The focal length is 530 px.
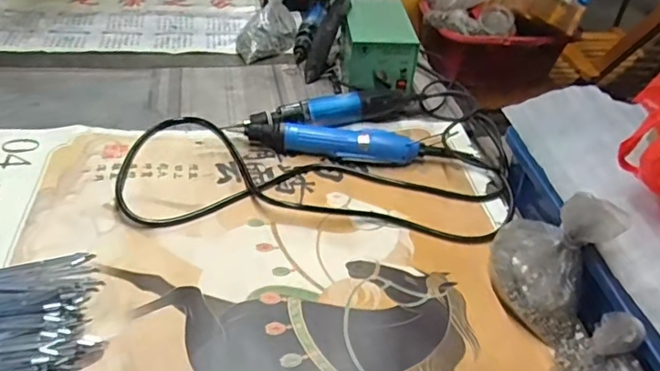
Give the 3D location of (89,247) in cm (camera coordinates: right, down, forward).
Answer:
(-23.4, 6.0, 52.5)

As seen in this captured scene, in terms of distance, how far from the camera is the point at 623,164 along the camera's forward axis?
479 millimetres

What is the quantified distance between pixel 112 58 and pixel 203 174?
348 millimetres

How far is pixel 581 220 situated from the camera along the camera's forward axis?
441 mm

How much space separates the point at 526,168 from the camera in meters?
0.568

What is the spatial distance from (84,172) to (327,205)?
275mm

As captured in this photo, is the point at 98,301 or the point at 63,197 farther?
the point at 63,197

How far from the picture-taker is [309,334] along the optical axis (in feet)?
1.524

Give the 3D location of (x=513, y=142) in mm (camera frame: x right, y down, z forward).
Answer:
(208, -49, 601)

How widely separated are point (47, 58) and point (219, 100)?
284 mm

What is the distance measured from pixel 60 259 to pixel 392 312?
1.029 feet

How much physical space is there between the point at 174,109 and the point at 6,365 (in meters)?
0.414

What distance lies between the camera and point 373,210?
1.962ft

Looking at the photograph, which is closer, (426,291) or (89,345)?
(89,345)

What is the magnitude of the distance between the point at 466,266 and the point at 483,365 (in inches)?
4.19

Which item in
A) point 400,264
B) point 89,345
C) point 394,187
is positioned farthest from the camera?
point 394,187

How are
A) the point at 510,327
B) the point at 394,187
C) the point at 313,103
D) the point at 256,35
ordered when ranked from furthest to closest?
the point at 256,35 > the point at 313,103 > the point at 394,187 > the point at 510,327

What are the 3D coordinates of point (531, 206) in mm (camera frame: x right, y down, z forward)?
(227, 23, 596)

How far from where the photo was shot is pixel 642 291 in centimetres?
42.2

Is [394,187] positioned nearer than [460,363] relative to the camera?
No

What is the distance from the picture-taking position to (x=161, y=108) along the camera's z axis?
73.6 cm

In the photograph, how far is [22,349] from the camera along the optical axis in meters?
0.412

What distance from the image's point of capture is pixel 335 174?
2.114 feet
